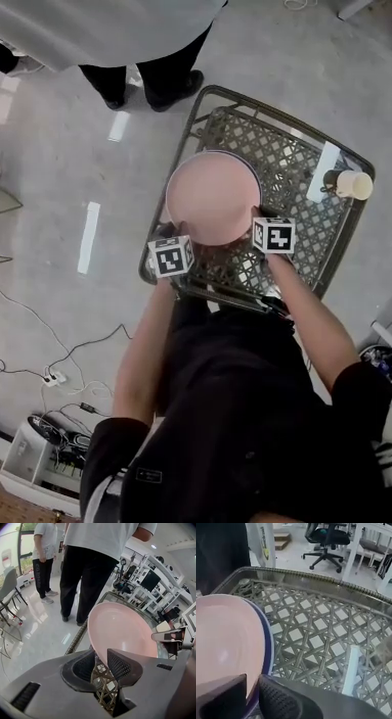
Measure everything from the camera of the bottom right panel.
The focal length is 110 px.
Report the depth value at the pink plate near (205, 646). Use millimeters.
I'd estimate 140 millimeters.

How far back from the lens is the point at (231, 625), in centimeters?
Roughly 15.6 centimeters.

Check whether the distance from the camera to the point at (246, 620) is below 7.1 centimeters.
No

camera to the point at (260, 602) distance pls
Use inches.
10.1 inches from the camera.

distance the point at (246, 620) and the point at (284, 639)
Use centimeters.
Best guess: 8.5 centimeters.

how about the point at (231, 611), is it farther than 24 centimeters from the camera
No

